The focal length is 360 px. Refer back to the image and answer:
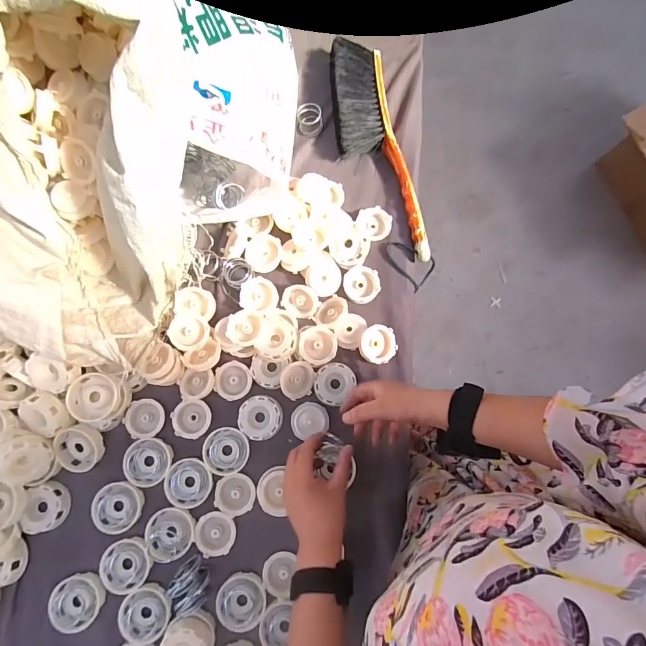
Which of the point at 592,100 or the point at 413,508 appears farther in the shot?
the point at 592,100

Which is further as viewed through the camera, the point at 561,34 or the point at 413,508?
the point at 561,34

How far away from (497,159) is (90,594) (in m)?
1.419

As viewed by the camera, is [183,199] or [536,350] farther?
[536,350]

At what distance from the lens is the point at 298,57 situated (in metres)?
0.620

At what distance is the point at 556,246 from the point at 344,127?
0.852 meters

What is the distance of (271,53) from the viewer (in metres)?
0.499

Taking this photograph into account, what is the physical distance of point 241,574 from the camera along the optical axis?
468mm

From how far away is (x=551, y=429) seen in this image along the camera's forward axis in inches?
12.17

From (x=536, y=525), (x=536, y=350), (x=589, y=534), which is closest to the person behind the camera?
(x=589, y=534)

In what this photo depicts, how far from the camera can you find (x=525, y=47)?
123.9 cm

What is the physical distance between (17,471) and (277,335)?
0.360 meters

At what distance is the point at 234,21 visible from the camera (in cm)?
48.6

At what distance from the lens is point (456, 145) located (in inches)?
47.33

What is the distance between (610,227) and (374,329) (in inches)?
36.31

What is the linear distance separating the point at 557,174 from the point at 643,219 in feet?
0.876

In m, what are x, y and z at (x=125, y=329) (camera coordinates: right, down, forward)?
(-0.263, 0.009, 0.483)

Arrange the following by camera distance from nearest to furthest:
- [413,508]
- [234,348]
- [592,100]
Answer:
[413,508] → [234,348] → [592,100]

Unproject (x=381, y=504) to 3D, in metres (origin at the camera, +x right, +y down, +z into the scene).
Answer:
(0.077, 0.241, 0.481)

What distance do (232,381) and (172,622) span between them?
294 mm

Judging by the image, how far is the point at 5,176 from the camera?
1.207 ft

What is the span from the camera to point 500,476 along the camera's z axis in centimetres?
41.3

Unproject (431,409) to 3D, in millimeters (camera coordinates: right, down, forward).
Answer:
(114, 91, 382)
